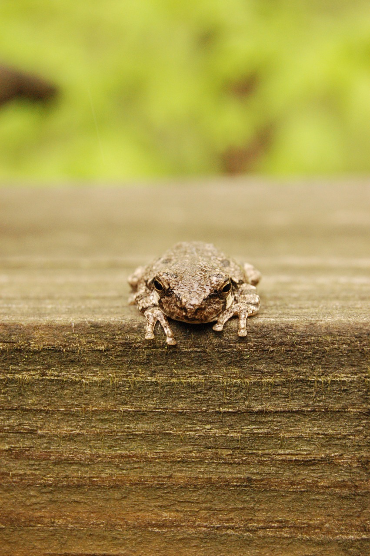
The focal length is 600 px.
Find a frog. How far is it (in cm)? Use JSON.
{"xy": [195, 289], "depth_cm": 12.4}
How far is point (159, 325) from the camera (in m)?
0.102
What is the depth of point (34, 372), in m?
0.101
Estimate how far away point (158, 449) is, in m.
0.101
